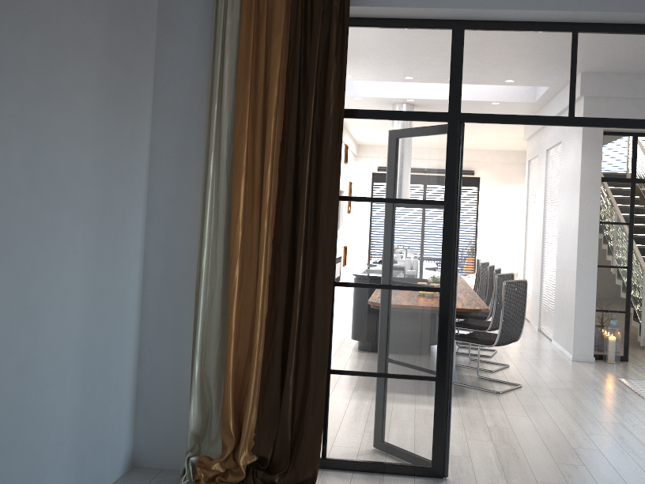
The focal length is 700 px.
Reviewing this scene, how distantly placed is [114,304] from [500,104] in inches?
96.3

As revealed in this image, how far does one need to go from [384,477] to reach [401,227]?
1459 mm

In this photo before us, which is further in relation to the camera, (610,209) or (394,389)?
(610,209)

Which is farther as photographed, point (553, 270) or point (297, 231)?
point (553, 270)

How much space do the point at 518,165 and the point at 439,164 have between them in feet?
42.0

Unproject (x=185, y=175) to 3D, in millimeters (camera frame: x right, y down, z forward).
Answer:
(-795, -389, 4094)

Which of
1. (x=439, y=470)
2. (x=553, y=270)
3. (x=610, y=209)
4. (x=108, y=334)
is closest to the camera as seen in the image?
(x=108, y=334)

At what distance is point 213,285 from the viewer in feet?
13.2

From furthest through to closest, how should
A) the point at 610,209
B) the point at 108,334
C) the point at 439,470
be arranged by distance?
the point at 610,209 > the point at 439,470 > the point at 108,334

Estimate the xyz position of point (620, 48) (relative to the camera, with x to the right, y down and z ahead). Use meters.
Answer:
(1.73, -1.12, 3.96)

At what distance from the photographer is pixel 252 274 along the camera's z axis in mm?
3963

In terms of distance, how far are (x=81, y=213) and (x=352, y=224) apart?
1.56 metres

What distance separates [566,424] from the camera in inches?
213

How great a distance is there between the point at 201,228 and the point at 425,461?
6.18 ft

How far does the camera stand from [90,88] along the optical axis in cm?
335

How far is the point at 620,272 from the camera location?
26.7 feet

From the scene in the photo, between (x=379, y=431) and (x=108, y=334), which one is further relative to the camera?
(x=379, y=431)

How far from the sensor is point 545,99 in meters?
4.02

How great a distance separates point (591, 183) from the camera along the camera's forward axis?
26.2ft

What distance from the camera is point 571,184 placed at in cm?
849

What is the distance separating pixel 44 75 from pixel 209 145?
116cm

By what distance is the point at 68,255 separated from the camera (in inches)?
128

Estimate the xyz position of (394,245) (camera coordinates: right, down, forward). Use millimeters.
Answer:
(431, 21, 4158)
